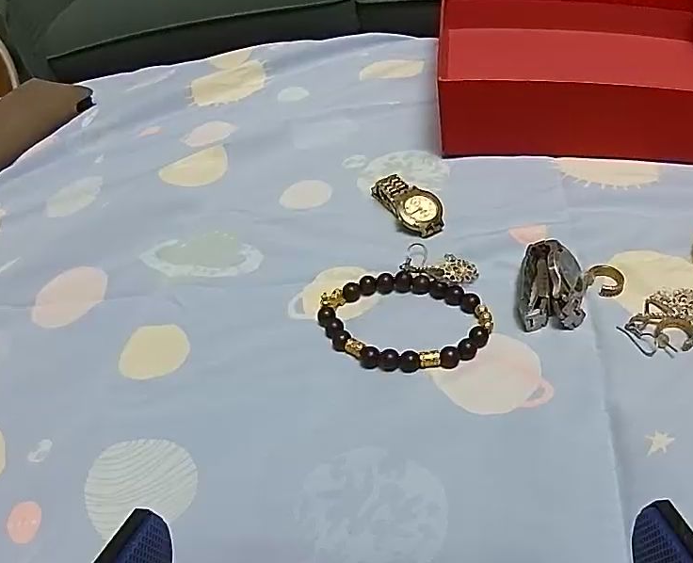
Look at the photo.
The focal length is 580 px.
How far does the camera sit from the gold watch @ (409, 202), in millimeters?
289 millimeters.
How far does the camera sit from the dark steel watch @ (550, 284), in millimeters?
234 millimeters.
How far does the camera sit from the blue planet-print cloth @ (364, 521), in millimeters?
181 millimeters.
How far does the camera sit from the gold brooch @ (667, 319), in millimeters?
219 millimeters.
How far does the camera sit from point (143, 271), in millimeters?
302 millimeters.
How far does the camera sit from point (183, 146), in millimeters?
404 millimeters.
